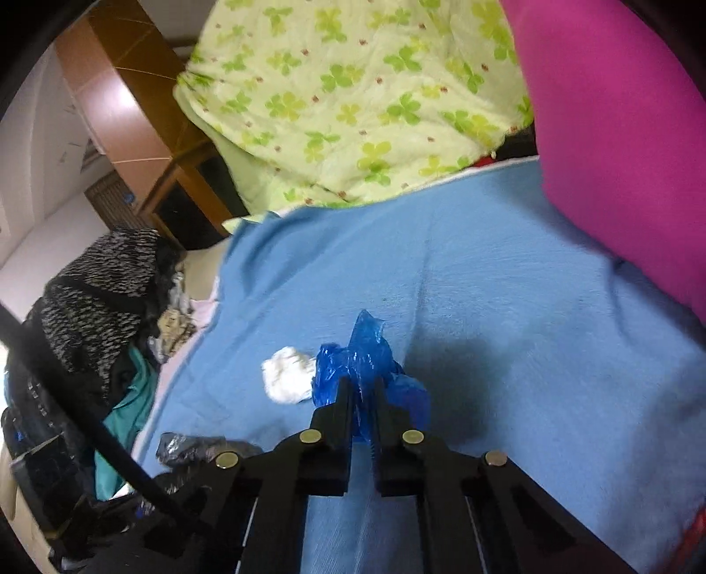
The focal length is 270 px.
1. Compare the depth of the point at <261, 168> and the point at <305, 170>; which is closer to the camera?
point at <305, 170>
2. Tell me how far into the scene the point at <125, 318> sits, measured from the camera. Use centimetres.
57.4
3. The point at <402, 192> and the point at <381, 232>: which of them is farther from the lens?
point at <402, 192>
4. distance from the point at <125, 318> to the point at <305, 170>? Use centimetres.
67.5
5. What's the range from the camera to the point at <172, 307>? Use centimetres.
68.7
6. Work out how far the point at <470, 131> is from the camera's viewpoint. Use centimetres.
49.5
